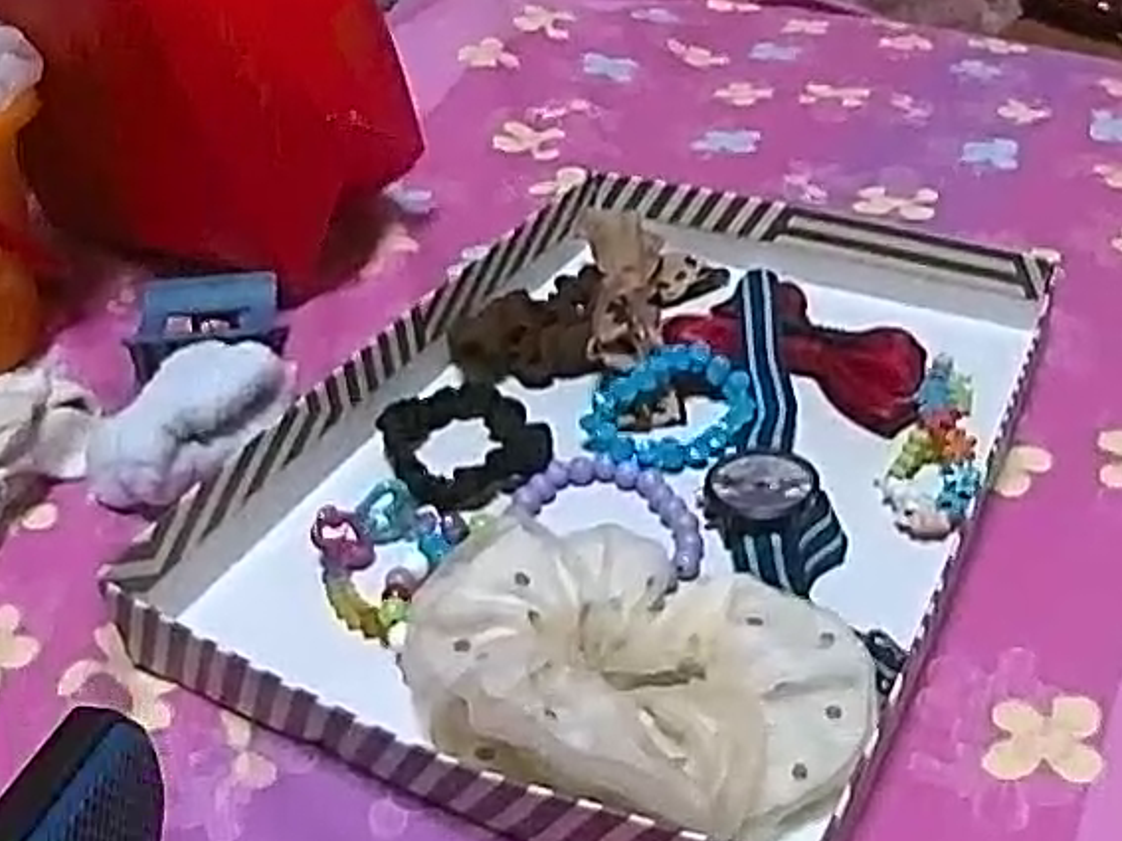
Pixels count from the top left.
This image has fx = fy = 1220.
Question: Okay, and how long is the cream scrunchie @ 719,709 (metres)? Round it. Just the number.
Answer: 0.13

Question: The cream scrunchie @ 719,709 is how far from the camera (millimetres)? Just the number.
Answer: 306

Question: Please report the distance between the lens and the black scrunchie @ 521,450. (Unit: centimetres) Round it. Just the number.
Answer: 43

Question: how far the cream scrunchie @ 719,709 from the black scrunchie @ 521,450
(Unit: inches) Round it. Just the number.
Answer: 6

